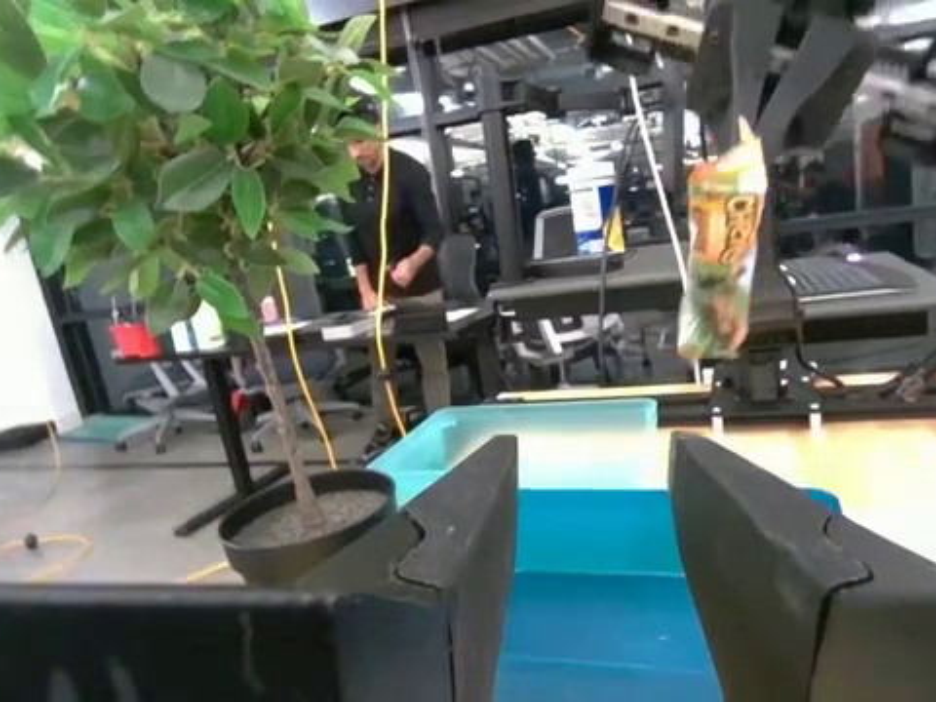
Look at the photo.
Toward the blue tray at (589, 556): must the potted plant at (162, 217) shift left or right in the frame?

Right

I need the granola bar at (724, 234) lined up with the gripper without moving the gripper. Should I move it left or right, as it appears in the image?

Left

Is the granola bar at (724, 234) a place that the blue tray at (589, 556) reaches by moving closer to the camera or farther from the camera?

Closer

